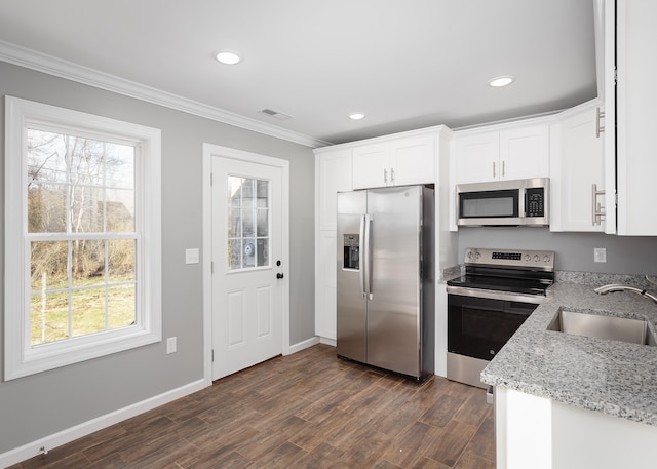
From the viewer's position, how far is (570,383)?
1.03 m

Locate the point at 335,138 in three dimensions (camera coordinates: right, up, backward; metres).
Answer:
(0.08, 1.11, -4.12)

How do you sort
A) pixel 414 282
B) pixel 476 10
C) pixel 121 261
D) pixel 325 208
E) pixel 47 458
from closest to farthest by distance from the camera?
pixel 476 10
pixel 47 458
pixel 121 261
pixel 414 282
pixel 325 208

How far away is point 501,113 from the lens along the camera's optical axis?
10.5 feet

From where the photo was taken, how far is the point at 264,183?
364 centimetres

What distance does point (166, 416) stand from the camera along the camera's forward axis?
2609 millimetres

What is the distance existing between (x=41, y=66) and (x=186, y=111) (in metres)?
0.96

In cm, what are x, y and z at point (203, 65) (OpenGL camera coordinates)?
(-79, 107, -226)

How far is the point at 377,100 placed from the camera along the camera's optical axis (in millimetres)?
2873

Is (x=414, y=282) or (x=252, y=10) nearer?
(x=252, y=10)

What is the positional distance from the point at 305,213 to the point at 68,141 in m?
2.27

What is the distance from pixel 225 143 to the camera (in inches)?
128

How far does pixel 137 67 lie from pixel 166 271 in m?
1.46

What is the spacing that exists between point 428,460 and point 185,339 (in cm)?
202

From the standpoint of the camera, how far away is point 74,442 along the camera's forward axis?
2.28 m

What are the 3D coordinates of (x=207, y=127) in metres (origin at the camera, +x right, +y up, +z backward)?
(-1.05, 0.93, -3.10)

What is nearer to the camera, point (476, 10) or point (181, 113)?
point (476, 10)

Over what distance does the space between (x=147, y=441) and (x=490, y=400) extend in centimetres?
213

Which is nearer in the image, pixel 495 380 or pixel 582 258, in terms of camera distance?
pixel 495 380

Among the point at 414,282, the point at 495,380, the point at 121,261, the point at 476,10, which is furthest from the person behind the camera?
the point at 414,282

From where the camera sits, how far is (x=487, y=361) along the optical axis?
9.89ft

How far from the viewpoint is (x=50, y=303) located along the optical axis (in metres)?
2.32

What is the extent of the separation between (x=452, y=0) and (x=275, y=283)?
288 centimetres
